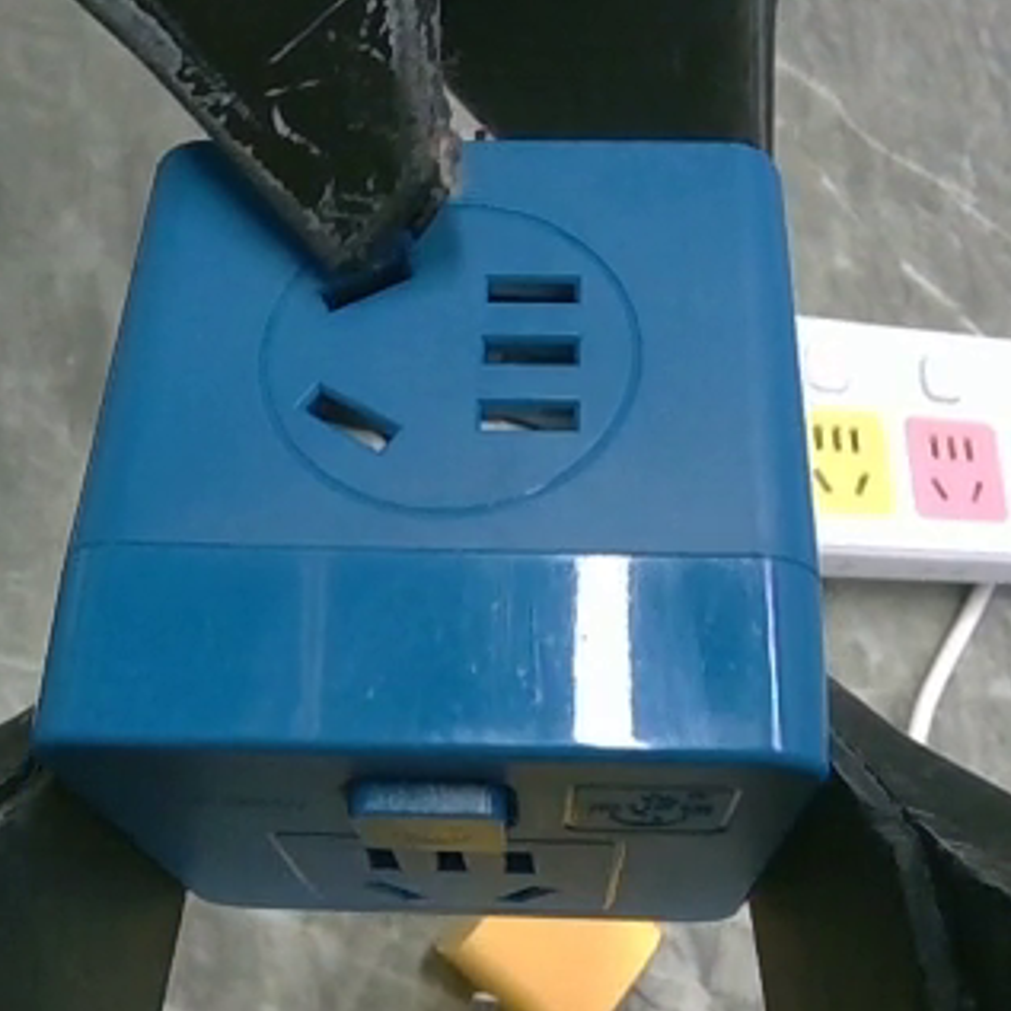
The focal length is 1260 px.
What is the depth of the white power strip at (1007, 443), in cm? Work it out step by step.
True size ~ 8.0 cm
Edge pixels: (1003, 583), (1010, 344)
Size in the image = sqrt((1010 - 1003)**2 + (583 - 344)**2) = 239 px
Depth = focal length * true size / size in the image = 1260 * 8.0 / 239 = 42.2 cm
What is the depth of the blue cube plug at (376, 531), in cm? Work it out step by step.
True size ~ 5.7 cm
Edge pixels: (74, 531), (811, 531)
Size in the image = 811 - 74 = 737 px
Depth = focal length * true size / size in the image = 1260 * 5.7 / 737 = 9.7 cm
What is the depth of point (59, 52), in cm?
38.0
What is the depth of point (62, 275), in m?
0.36
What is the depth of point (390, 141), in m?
0.10
